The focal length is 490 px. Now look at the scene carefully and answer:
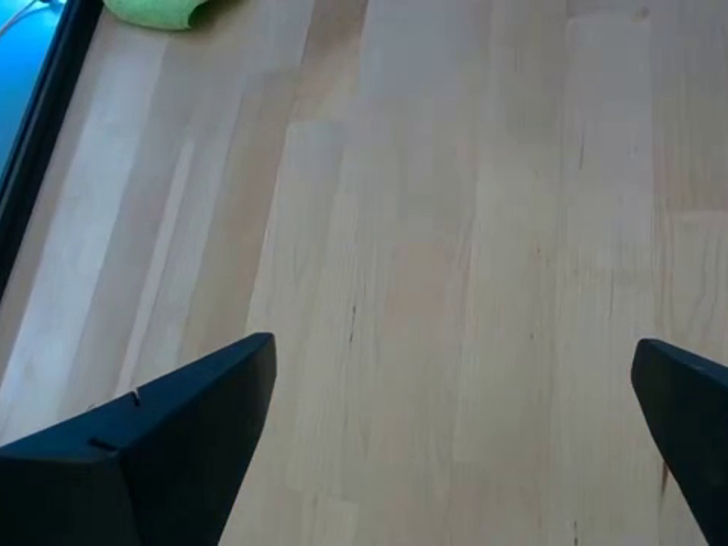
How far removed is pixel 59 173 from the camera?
17.52 inches

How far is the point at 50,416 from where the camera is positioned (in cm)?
36.6

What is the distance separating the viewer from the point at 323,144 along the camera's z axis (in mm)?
340

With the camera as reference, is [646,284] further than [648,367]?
Yes

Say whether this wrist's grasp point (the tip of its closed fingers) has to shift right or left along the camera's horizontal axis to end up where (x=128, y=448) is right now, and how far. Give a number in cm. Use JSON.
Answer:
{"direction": "left", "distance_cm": 5.0}

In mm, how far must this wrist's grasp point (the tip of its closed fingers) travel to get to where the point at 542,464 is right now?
155

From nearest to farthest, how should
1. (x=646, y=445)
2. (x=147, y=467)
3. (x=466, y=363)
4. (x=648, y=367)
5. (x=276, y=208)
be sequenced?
(x=147, y=467) < (x=648, y=367) < (x=646, y=445) < (x=466, y=363) < (x=276, y=208)

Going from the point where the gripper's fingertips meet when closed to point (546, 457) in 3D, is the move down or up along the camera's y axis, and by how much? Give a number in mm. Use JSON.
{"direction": "down", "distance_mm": 69}

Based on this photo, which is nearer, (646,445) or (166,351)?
(646,445)

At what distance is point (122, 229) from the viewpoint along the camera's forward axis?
393 millimetres

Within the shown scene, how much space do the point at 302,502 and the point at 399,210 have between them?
0.579 ft

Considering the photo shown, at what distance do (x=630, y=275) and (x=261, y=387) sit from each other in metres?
0.21

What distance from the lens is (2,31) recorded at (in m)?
2.44

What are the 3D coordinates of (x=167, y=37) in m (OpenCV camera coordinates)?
(-0.170, -0.206, 0.446)

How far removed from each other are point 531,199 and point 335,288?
0.416 feet

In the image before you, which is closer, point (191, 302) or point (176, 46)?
point (191, 302)

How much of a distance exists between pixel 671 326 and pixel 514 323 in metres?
0.07

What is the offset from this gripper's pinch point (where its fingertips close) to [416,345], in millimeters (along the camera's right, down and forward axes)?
(9, 20, 164)

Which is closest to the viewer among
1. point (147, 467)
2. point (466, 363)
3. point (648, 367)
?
point (147, 467)

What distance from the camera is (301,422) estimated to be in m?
0.29

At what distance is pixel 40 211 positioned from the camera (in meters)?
0.44

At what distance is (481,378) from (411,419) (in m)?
0.04

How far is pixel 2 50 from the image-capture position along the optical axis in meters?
2.39

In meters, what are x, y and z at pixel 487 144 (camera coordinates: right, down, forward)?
(0.075, -0.077, 0.290)

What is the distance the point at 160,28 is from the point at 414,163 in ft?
0.97

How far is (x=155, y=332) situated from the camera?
0.35 m

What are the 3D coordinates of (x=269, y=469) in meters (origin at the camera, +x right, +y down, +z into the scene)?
(-0.054, 0.113, 0.287)
